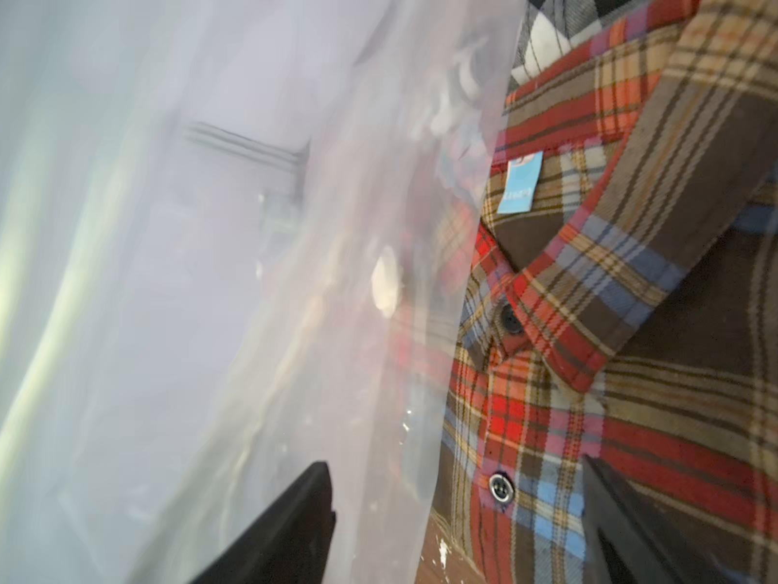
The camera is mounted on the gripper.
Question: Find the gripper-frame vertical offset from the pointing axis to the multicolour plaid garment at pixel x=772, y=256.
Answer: Up: 5.1 centimetres.

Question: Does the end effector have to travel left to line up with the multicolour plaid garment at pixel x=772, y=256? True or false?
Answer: False.

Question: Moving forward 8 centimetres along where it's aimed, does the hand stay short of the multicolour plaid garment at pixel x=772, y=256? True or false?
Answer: False.

